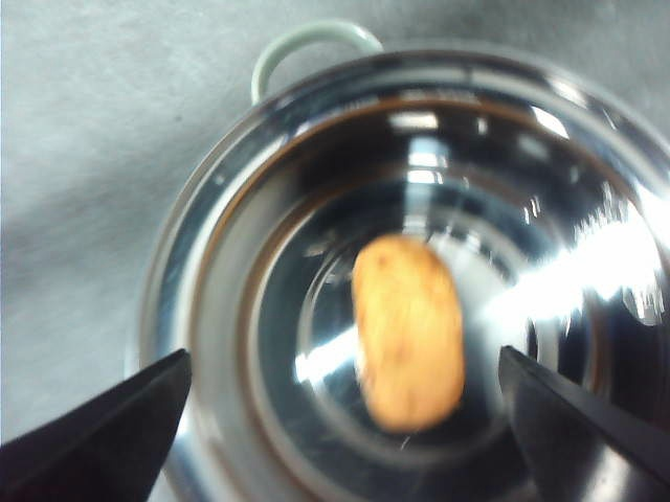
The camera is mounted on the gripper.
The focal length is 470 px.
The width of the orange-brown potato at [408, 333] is 5.1 centimeters.
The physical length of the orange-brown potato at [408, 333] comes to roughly 9.4 centimeters.
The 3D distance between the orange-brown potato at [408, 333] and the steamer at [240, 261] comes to 8.7 centimeters.
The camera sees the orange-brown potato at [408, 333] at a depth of 21.8 centimeters.
